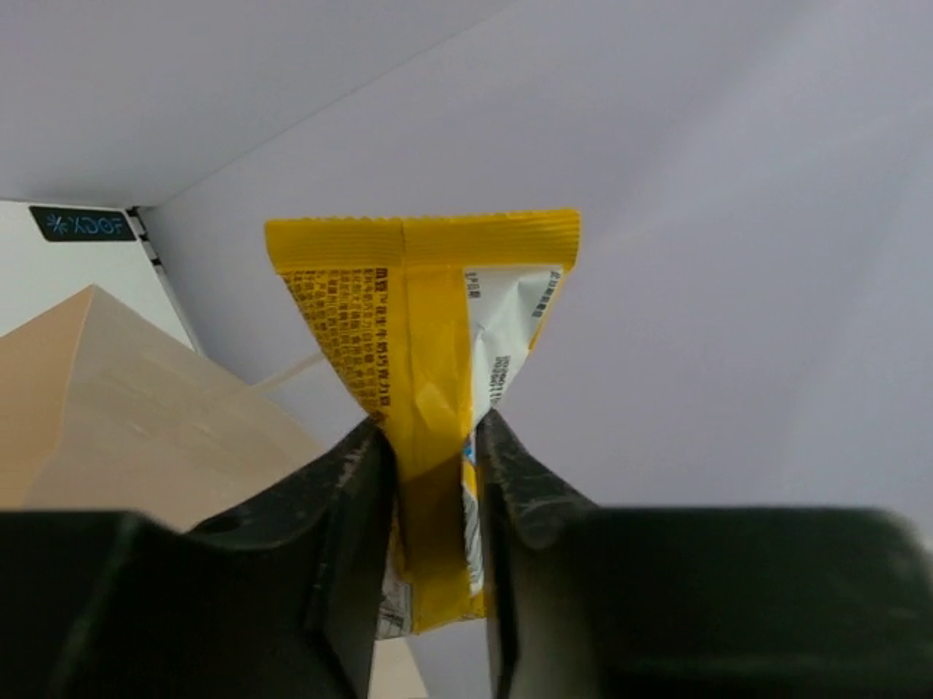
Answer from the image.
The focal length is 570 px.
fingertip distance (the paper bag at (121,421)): 144mm.
